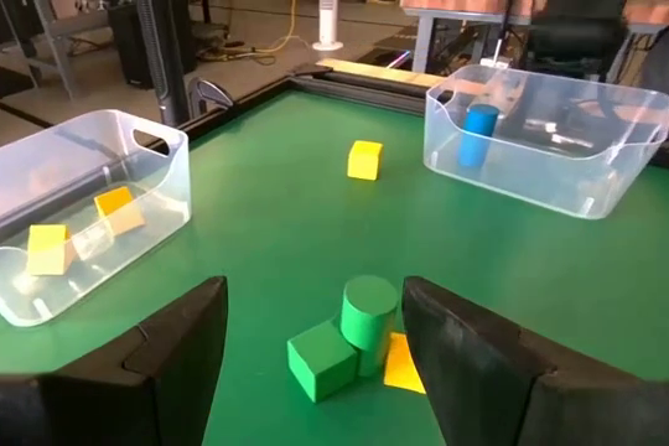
In the hand cam, gripper up or down to aim squarely at the green cylinder located at (371, 309)? Answer in a sentence. It's down.
I wonder which is closer to the gripper fingertips, the green cube located at (320, 363) or the yellow wedge located at (402, 367). Tell me briefly. Nearer: the green cube
Give the along-axis distance from the fingertip plane to the green cylinder located at (371, 309). I need it in cm. Tell me briefly. About 9.4 centimetres.
Compute the distance between the fingertips and the blue cylinder located at (482, 131). I need it in cm. Answer in a sentence. It's 37.3 centimetres.
